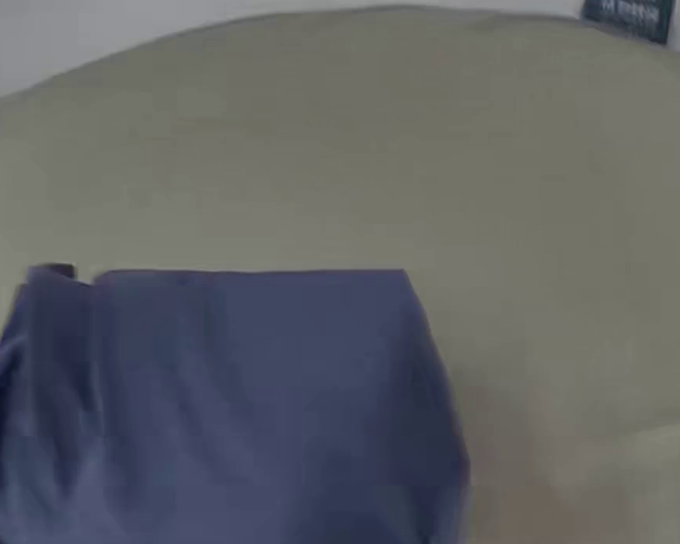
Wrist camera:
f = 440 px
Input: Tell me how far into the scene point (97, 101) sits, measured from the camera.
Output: 50.8 centimetres.
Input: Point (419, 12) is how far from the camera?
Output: 62.9 centimetres.
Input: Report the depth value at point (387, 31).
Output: 53.2 centimetres.
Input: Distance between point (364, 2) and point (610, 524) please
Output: 87.9 centimetres.
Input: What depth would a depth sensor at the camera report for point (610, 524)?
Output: 10.5 centimetres.
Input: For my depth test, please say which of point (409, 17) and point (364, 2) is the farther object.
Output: Point (364, 2).
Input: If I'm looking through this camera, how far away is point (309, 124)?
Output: 32.1 centimetres.
